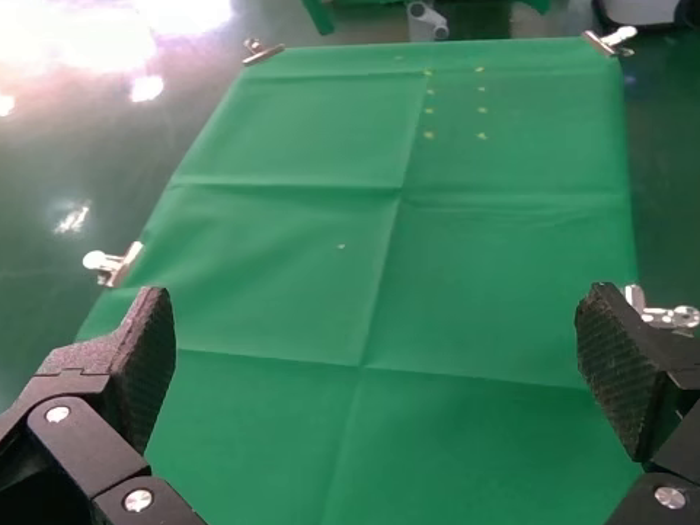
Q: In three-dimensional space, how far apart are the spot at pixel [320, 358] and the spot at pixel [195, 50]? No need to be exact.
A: Approximately 2.2 metres
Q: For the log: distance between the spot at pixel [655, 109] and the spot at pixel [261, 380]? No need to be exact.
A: Approximately 1.7 metres
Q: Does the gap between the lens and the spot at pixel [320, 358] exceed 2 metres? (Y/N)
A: N
